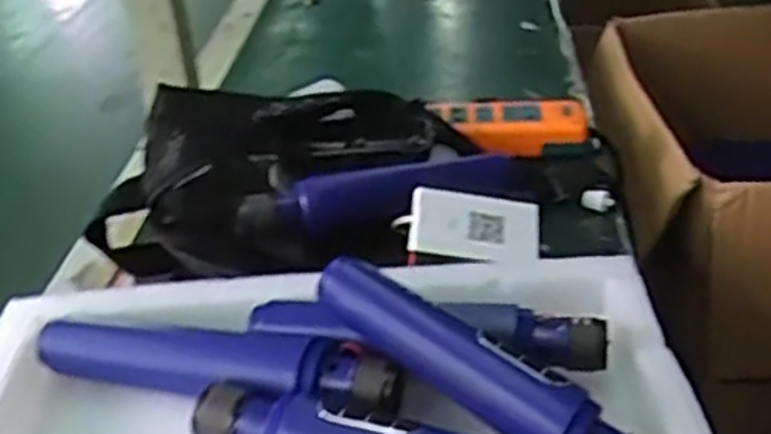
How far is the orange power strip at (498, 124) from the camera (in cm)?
71.8
